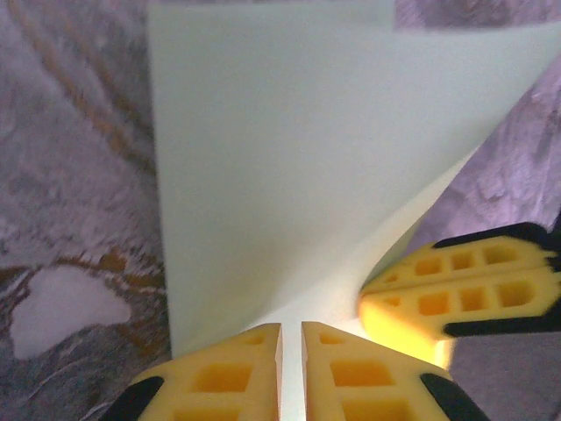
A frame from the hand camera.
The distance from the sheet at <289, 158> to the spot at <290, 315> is 5.2 centimetres.
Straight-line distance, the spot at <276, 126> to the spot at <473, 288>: 8.1 centimetres.
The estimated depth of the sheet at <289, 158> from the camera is 9.8 centimetres.
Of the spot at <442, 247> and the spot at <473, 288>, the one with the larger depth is the spot at <442, 247>.
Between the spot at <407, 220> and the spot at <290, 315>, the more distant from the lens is the spot at <407, 220>.
